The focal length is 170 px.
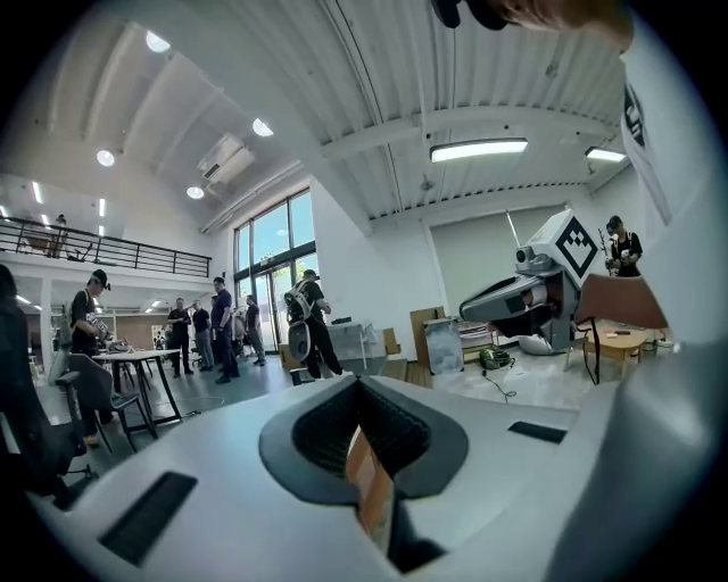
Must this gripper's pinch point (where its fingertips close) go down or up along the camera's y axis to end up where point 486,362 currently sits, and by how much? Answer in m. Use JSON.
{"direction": "down", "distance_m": 0.939}

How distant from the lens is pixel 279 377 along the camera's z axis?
248.4 centimetres

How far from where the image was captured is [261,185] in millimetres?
3848

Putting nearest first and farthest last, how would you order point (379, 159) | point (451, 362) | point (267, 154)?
point (379, 159) < point (451, 362) < point (267, 154)

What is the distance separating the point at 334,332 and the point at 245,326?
2.869 m

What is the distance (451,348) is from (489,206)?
274.0 centimetres

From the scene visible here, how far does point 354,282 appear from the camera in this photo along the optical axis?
129.99 inches

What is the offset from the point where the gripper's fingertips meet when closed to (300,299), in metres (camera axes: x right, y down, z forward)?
(-0.737, 0.042, 1.877)

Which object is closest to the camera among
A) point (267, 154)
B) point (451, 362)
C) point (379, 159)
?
point (379, 159)

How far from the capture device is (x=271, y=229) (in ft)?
14.737

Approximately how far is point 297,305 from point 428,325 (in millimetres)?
1818

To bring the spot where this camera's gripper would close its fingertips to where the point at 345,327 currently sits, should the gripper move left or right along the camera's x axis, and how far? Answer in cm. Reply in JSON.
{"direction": "left", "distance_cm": 27.5}

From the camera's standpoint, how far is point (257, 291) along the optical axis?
4.533 m

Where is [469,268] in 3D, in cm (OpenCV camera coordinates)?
(199.1, -42.3, 285.5)

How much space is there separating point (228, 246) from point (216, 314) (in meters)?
3.599

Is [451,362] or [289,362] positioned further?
[289,362]

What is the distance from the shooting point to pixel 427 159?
178.6 centimetres

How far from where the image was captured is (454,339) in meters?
2.249

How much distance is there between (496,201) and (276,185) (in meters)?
5.345

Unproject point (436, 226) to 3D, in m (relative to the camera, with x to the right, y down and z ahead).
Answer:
(1.440, -1.256, 3.040)

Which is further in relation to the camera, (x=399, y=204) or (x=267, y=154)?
(x=267, y=154)

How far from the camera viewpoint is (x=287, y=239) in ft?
13.948

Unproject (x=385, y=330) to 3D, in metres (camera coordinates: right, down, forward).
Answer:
(0.428, 0.710, 3.075)

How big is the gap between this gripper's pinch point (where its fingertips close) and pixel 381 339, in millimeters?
3077

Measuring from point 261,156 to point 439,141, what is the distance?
14.935ft

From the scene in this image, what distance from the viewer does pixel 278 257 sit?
13.916 feet

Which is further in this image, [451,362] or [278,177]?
[278,177]
